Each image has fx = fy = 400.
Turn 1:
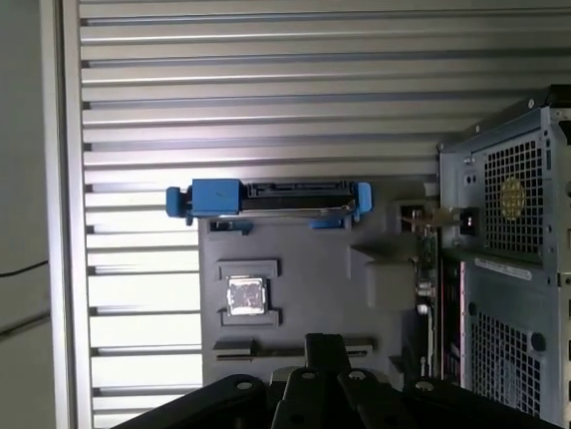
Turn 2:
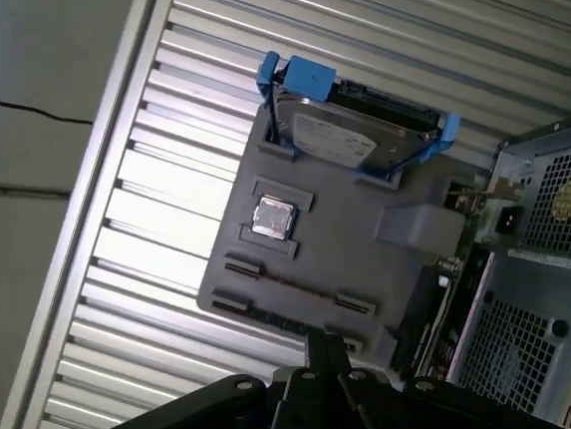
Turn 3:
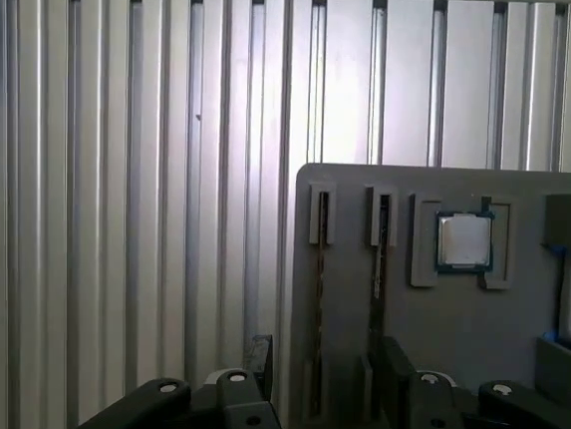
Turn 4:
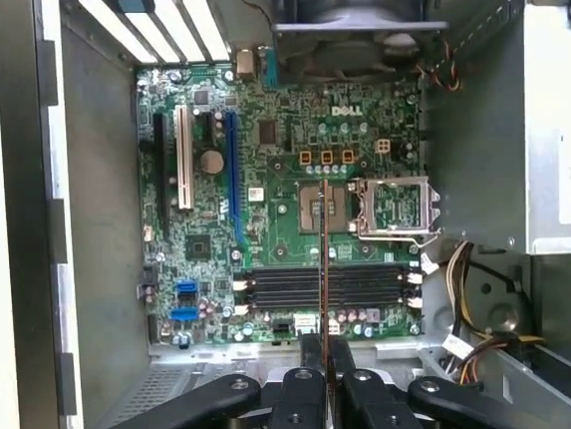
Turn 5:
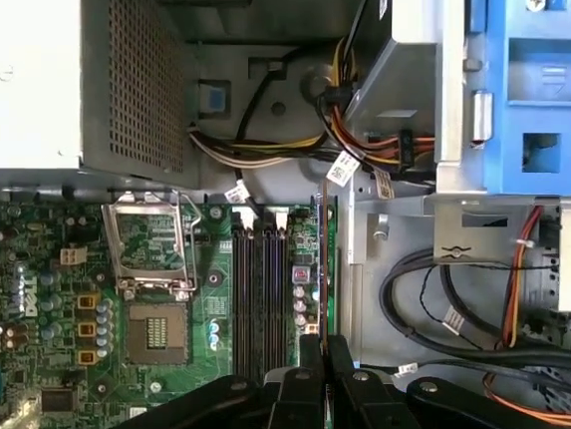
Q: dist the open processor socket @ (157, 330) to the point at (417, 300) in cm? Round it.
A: It's about 18 cm.
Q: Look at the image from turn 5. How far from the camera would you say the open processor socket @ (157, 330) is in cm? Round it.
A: It's about 26 cm away.
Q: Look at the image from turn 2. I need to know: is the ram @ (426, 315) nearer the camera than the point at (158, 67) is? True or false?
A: true
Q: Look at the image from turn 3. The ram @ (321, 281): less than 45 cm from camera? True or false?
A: true
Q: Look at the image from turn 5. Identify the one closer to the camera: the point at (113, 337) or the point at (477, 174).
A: The point at (477, 174) is closest.
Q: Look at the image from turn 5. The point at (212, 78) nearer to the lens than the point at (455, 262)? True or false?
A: false
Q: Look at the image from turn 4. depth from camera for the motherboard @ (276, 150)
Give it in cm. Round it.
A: It's 35 cm away.
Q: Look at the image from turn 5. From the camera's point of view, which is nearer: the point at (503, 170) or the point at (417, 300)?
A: Should be the point at (503, 170).
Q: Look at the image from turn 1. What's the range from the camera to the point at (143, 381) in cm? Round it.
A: 38 cm or so.
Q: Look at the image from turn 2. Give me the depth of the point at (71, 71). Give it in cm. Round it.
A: Around 121 cm.
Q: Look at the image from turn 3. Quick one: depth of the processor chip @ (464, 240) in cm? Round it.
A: The depth is 24 cm.
